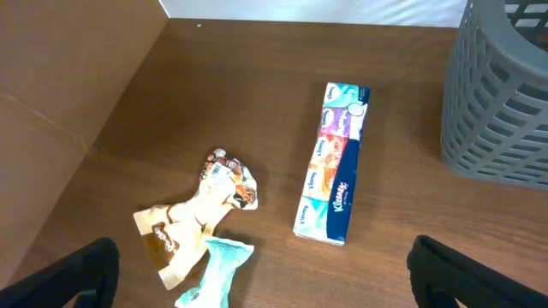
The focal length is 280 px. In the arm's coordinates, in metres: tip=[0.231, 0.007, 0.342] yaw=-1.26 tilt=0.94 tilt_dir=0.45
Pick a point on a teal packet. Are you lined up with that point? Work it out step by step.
Teal packet: at (231, 252)
Spot straight below the gripper: (320, 286)
Offset right in the picture ≈ -0.127 m
Offset up in the picture ≈ 0.045 m
Picture right, in the arm's axes = (cos(yaw), sin(yaw)) = (cos(-1.26), sin(-1.26)) = (0.306, -0.952)
Picture up, in the arm's axes = (-sin(yaw), cos(yaw)) = (0.952, 0.306)
Move = offset right * picture right + offset up * picture up = -0.127 * (0.306, -0.952) + 0.045 * (0.952, 0.306) = (0.004, 0.135) m
New position = tip + move = (0.231, 0.007) + (0.004, 0.135) = (0.235, 0.142) m
Length of the move = sqrt(0.004^2 + 0.135^2) = 0.135 m
Lined up (within 0.02 m)? 0.135 >= 0.02, so no
